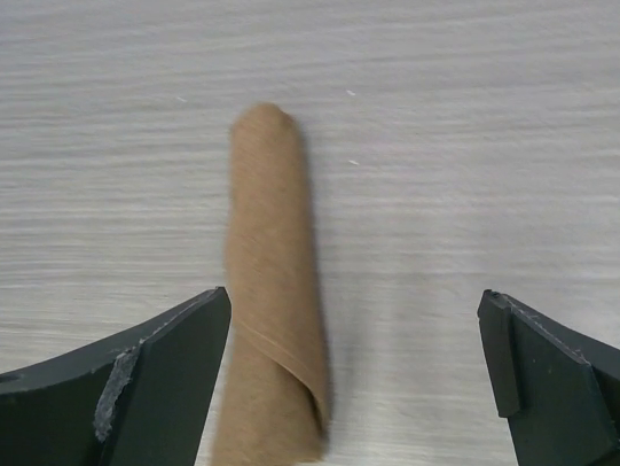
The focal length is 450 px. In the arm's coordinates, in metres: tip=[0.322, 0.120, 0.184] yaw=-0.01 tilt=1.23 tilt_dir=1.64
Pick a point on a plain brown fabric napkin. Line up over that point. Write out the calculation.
Plain brown fabric napkin: at (273, 419)
Where the gripper would land: (406, 360)
Gap right in the image ~ -0.075 m
Gap up in the image ~ -0.038 m
Image right, in the arm's axes = (cos(yaw), sin(yaw)) = (cos(-0.01), sin(-0.01)) = (1.000, -0.010)
Image up, in the arm's axes = (-sin(yaw), cos(yaw)) = (0.010, 1.000)
Move = gap right * image right + gap up * image up = -0.075 * (1.000, -0.010) + (-0.038) * (0.010, 1.000) = (-0.075, -0.037) m
Target = tip + move = (0.322, 0.120) + (-0.075, -0.037) = (0.247, 0.083) m
Length of the move = sqrt((-0.075)**2 + (-0.037)**2) = 0.084 m
Lined up already (within 0.02 m)? 0.084 >= 0.02, so no
